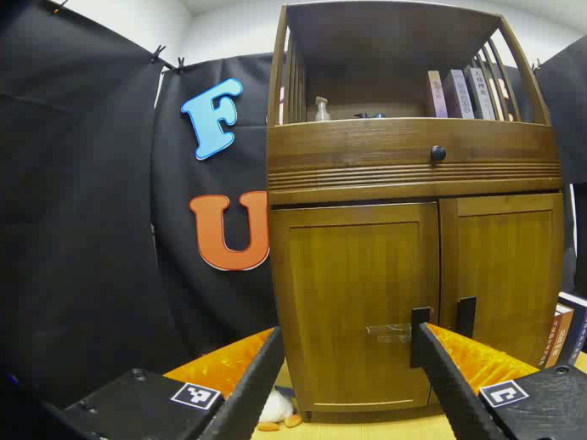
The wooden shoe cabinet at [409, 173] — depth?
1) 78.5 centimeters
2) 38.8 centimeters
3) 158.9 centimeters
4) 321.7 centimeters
2
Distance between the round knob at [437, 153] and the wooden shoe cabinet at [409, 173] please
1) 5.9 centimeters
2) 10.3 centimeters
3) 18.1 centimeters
1
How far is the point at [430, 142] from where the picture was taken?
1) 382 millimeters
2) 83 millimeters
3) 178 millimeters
1
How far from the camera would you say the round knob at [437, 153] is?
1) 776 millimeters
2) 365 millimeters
2
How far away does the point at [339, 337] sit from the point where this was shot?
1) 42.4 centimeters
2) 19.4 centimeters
1
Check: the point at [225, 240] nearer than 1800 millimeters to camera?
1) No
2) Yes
2
